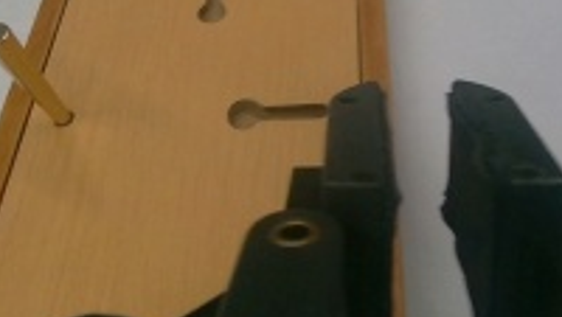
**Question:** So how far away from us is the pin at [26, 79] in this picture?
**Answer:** Close to 18.7cm.

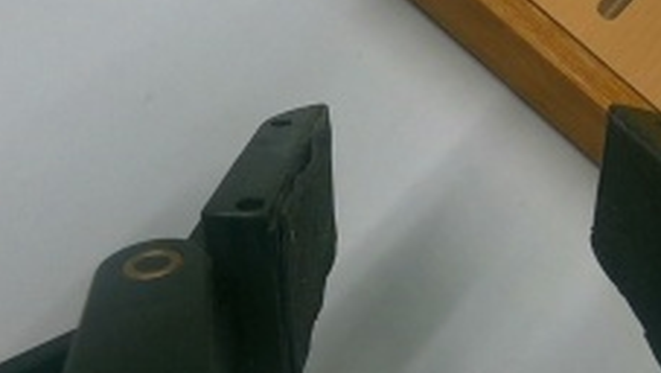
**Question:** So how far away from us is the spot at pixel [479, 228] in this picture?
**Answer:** Close to 14.5cm.

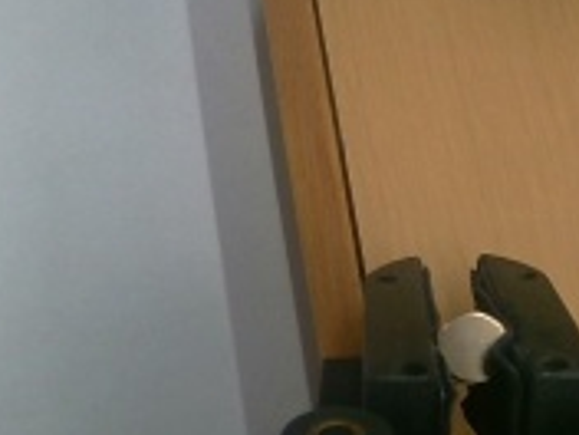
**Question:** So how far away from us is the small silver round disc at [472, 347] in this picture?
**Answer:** Close to 7.7cm.

